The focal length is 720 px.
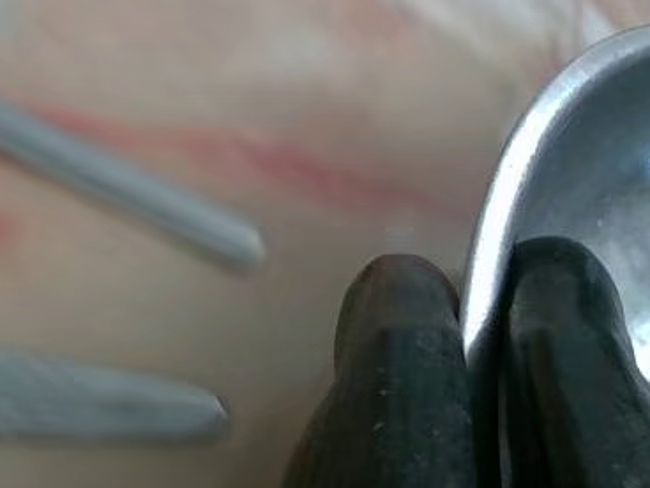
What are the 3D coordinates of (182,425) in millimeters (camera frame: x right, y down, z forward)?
(-21, 28, 112)

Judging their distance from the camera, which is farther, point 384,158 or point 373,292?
point 384,158

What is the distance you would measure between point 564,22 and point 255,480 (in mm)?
173

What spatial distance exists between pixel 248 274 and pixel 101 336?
27 millimetres

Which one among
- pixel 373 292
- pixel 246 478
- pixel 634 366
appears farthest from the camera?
pixel 246 478

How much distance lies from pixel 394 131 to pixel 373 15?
40mm

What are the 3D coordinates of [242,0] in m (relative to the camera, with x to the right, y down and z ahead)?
(-0.019, -0.057, 0.171)

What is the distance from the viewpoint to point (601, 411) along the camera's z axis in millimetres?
61

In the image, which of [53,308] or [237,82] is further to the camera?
[237,82]

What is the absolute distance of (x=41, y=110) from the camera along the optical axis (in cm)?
13.6

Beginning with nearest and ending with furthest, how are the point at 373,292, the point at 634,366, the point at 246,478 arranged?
the point at 634,366
the point at 373,292
the point at 246,478

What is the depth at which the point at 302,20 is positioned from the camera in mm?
175

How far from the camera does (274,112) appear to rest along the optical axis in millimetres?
155

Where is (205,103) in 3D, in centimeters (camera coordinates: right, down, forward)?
(-2.4, -2.8, 15.0)

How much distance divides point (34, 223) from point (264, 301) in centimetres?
3.9

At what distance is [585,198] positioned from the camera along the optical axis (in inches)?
5.56

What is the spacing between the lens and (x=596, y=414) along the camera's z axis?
0.060 metres

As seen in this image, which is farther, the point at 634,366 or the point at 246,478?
the point at 246,478

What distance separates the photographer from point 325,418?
0.066 metres

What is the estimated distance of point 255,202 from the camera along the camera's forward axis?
0.140 metres

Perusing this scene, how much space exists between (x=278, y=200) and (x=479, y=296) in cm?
6.3

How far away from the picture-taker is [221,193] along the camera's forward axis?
0.139 m

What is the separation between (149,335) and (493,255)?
0.191 feet
